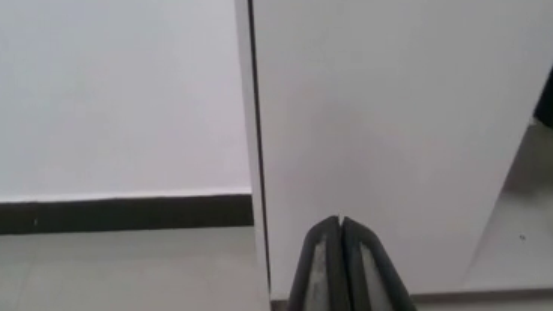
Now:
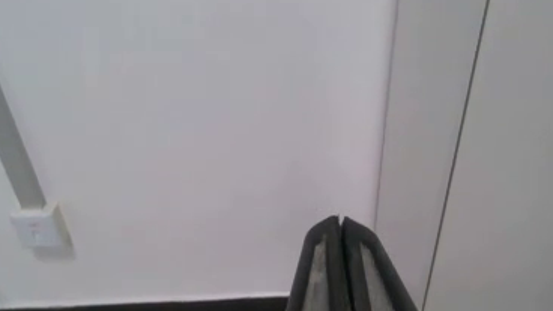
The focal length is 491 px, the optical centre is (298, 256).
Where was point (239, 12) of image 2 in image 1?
out of view
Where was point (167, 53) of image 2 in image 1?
out of view
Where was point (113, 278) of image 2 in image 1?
out of view
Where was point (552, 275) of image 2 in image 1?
[426, 156]
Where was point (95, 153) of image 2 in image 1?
out of view
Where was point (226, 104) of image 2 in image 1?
out of view
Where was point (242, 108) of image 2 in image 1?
out of view
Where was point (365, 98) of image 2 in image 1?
out of view
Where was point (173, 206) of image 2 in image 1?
out of view
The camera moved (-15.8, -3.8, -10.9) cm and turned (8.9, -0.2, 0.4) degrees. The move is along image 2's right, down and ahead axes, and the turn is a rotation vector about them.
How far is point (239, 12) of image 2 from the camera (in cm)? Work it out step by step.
Same point in image 1: out of view, so can't triangulate
Depth ≈ 52.5 cm
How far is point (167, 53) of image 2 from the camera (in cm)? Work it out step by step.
Same point in image 1: out of view, so can't triangulate
Depth ≈ 54.2 cm
